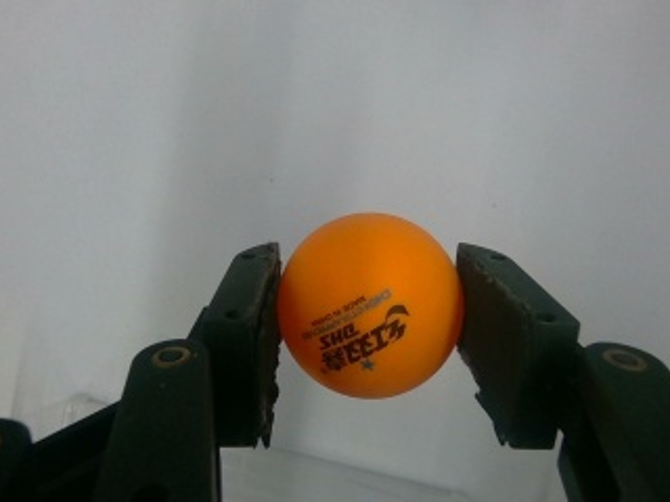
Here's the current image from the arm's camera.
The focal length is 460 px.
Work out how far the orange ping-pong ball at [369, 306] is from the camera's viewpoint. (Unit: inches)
2.9 in

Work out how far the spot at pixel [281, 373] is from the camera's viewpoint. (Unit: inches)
10.6 in

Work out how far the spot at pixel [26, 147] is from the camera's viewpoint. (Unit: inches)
11.7 in

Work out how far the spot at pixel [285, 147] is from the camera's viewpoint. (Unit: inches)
10.6 in

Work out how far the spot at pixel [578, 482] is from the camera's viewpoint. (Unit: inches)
2.5 in

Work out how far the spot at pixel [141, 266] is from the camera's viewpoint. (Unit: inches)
11.2 in

